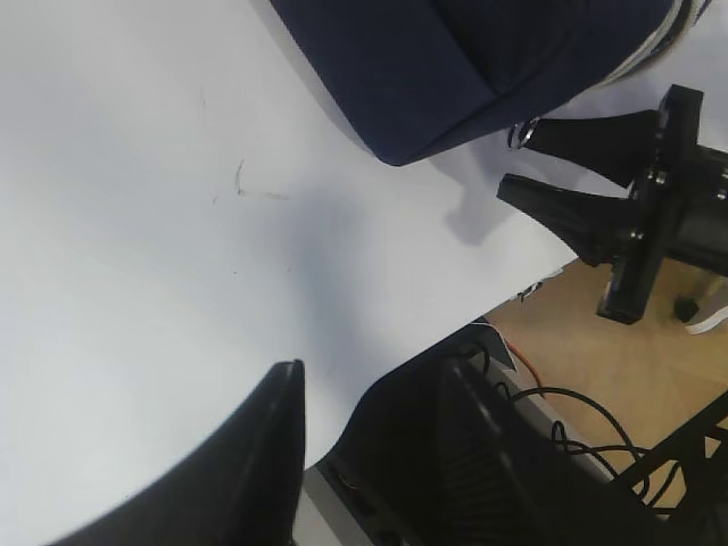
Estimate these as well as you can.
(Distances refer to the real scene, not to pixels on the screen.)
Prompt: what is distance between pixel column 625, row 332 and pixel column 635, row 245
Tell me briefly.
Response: That's roughly 123.0cm.

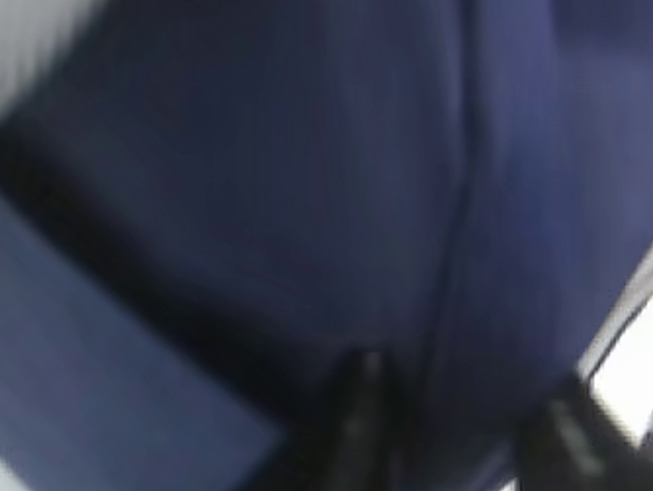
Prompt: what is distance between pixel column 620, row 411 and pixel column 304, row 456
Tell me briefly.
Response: That's roughly 26.7cm.

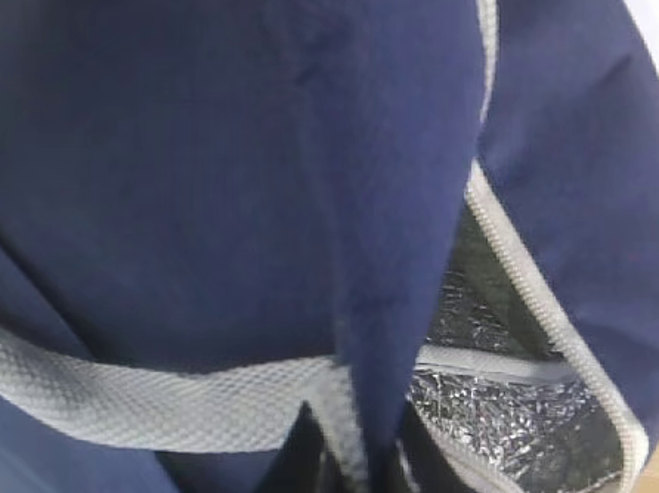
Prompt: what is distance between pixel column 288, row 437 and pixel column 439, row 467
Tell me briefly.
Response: That's roughly 2.3cm.

